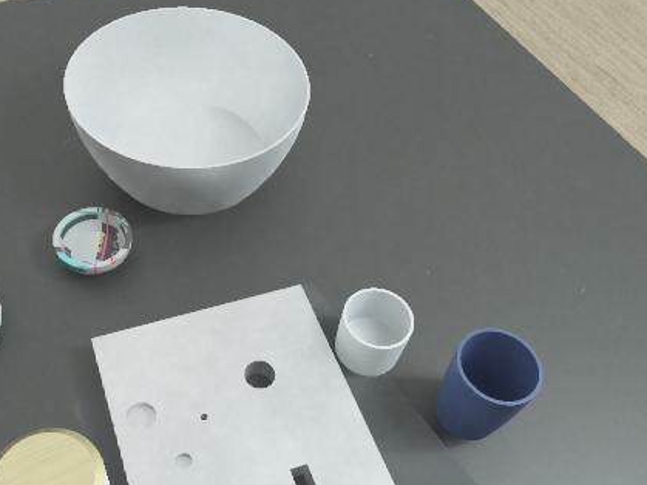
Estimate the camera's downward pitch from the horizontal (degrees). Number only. 51
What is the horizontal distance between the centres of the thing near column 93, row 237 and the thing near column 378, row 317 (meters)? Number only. 0.223
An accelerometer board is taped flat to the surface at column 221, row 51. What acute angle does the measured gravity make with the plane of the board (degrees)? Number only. 17
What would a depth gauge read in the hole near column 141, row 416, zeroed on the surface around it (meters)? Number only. 0.007
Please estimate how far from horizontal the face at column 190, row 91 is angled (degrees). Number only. 62
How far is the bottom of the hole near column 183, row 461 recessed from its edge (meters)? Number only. 0.006
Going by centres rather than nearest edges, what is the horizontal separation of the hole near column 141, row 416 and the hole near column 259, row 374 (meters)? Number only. 0.084
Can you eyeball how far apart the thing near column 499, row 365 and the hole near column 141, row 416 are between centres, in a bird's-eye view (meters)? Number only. 0.227
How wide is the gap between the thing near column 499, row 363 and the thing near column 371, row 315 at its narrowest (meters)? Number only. 0.031
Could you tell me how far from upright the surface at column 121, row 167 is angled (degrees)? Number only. 11
